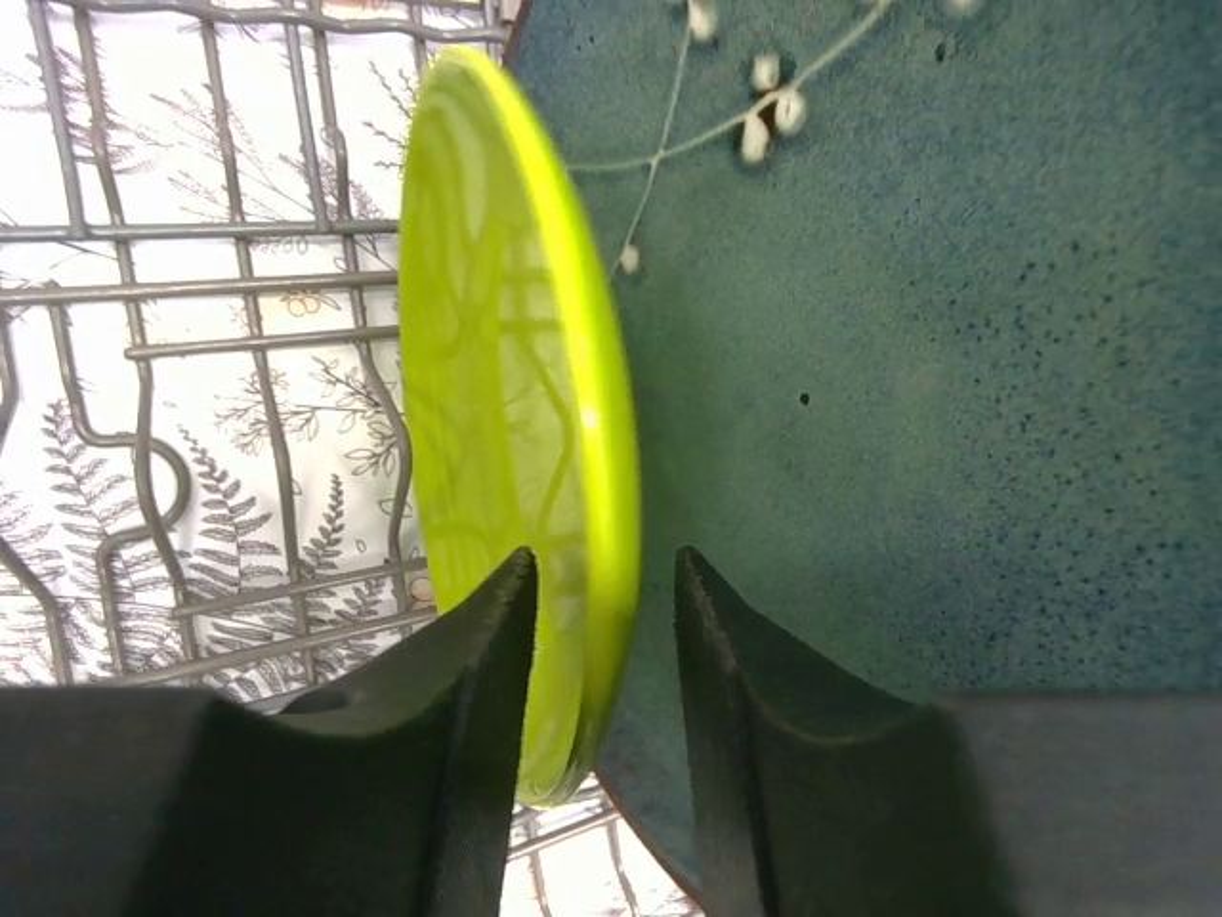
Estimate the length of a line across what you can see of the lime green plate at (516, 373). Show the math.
True span ≈ 13.9 cm
Opposite edges: (476, 53), (564, 797)
Span in the image = √((564 - 476)² + (797 - 53)²) = 749 px
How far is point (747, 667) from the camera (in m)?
0.086
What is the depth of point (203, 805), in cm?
3.6
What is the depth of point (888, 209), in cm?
11.4
